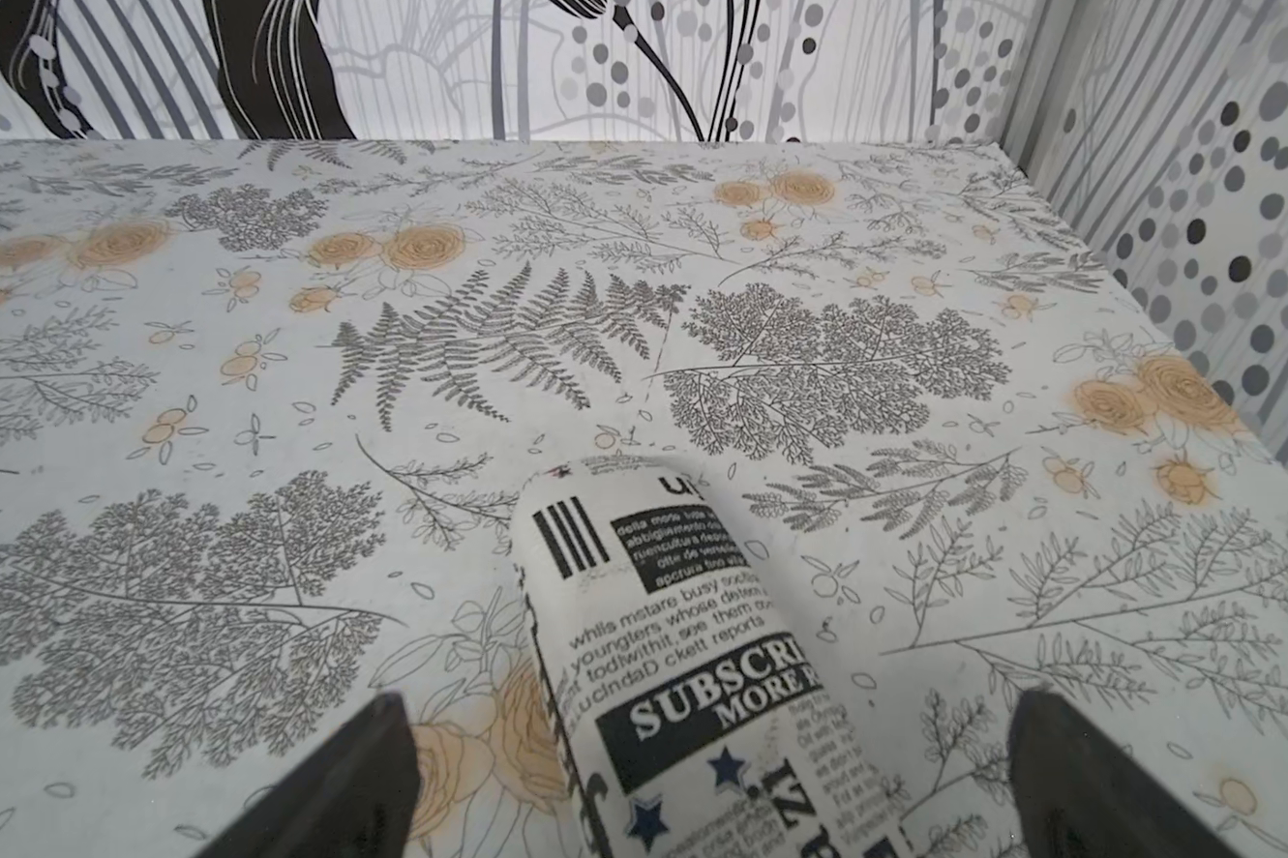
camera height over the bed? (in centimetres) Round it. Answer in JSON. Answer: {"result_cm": 19}
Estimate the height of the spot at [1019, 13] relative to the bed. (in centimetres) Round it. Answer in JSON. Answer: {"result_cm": 7}
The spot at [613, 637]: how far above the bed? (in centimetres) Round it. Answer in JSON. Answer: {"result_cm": 4}
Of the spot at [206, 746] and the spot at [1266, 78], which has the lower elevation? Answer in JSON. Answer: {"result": "spot at [206, 746]"}
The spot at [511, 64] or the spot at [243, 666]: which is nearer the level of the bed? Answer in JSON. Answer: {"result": "spot at [243, 666]"}
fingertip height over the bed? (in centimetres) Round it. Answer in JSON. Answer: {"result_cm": 9}
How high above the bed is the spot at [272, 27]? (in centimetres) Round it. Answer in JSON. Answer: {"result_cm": 5}
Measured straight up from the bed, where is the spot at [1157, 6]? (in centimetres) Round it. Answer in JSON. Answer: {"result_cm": 10}
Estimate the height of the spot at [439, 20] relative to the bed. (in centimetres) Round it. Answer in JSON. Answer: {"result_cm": 6}
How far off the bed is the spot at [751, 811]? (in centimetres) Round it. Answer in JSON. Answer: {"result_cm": 4}
